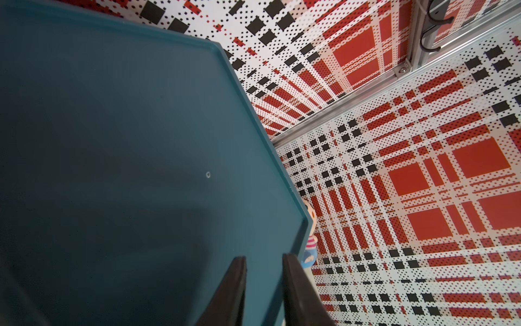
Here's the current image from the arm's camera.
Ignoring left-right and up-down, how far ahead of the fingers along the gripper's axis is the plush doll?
26.2 centimetres
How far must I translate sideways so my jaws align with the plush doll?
right by 12.9 centimetres
